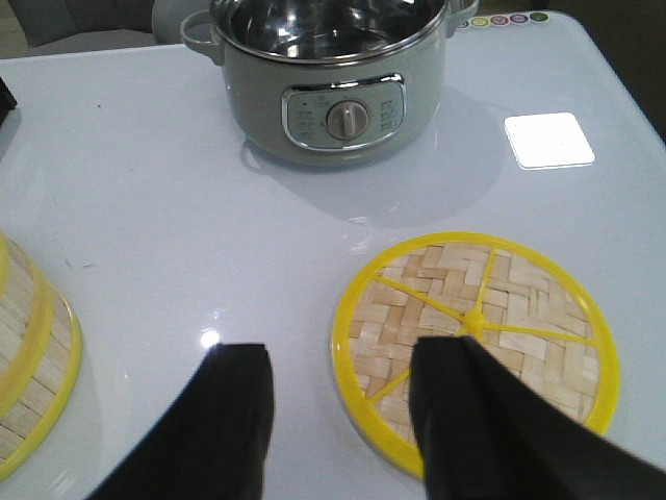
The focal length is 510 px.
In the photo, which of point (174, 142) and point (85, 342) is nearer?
point (85, 342)

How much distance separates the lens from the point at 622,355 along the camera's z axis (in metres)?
0.42

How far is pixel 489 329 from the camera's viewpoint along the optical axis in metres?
0.39

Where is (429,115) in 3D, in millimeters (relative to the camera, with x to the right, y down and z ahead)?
(107, -132, 553)

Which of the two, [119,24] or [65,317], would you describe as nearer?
[65,317]

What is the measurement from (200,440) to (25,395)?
364 mm

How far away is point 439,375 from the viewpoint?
9.8cm

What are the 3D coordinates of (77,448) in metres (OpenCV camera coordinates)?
(-0.192, 0.160, 0.394)

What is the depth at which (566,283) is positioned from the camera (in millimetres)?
436

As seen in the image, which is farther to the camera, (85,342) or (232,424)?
(85,342)

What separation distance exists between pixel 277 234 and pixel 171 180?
5.88 inches

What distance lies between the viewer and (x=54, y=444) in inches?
15.63

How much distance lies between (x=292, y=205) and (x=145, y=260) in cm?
15.7

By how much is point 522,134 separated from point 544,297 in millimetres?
240

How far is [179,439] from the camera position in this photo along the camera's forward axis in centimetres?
8.0

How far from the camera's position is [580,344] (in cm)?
39.7

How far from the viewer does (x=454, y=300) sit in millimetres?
415
